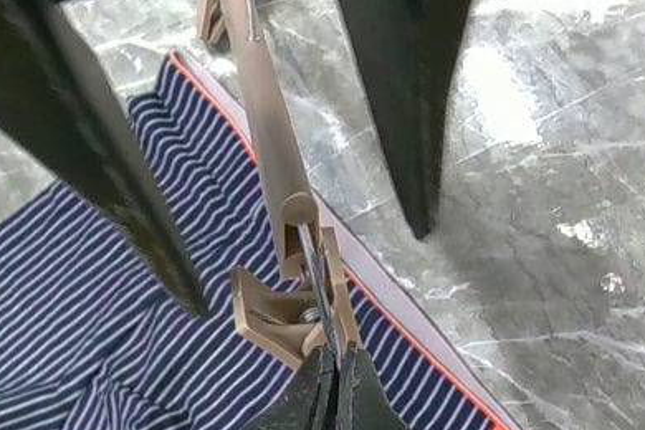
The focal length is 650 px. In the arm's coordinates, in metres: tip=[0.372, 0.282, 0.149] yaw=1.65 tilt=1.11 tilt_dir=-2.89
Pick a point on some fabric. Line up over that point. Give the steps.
Fabric: at (80, 372)
Where the gripper would land: (461, 386)
Gap right in the picture: about -0.200 m
Gap up in the picture: about 0.010 m
Picture right, in the arm's axes = (cos(yaw), sin(yaw)) = (cos(1.65), sin(1.65)) = (-0.079, 0.997)
Picture up, in the arm's axes = (-sin(yaw), cos(yaw)) = (-0.997, -0.079)
Move = gap right * picture right + gap up * picture up = -0.200 * (-0.079, 0.997) + 0.010 * (-0.997, -0.079) = (0.006, -0.200) m
Goal = tip + move = (0.372, 0.282) + (0.006, -0.200) = (0.378, 0.082) m
Distance to move = sqrt(0.006^2 + (-0.200)^2) = 0.200 m
Lined up before moving (within 0.02 m)? 0.200 >= 0.02, so no
